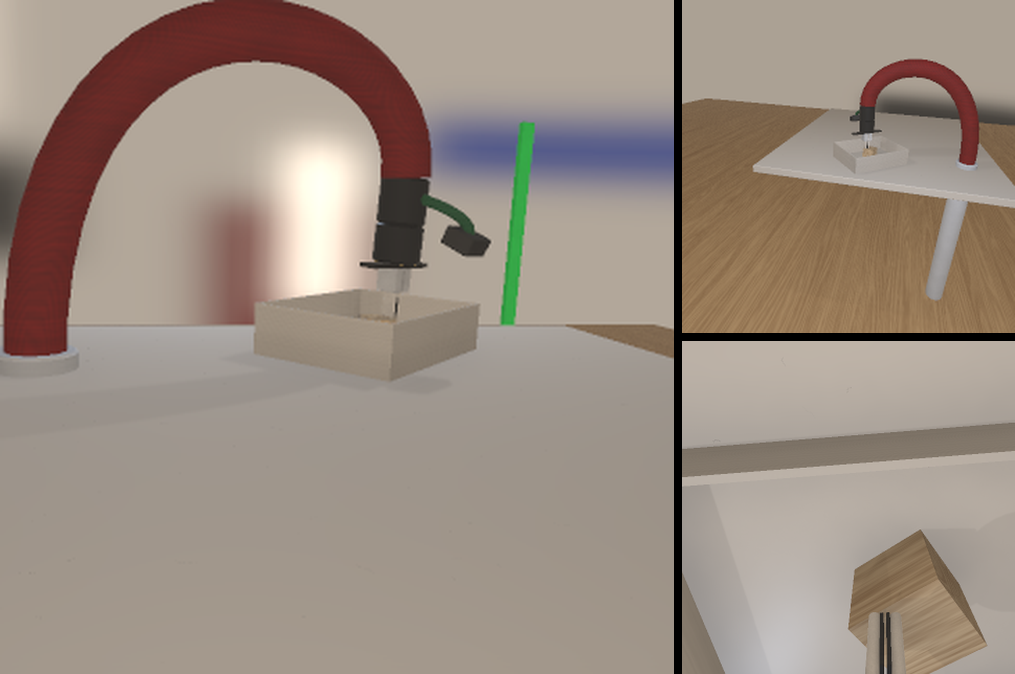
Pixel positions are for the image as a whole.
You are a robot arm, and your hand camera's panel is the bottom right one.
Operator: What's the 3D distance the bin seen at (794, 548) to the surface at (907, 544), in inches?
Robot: Looks like 2.6 in.
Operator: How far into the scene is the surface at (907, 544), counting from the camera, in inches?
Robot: Somewhere near 5.9 in.
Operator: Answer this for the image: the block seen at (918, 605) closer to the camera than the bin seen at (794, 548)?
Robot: yes
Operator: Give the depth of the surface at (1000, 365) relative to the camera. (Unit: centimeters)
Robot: 12.3 cm or so.
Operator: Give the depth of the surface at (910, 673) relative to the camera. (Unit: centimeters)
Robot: It's roughly 13.2 cm from the lens.
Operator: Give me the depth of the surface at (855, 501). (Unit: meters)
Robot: The surface at (855, 501) sits about 0.152 m away.
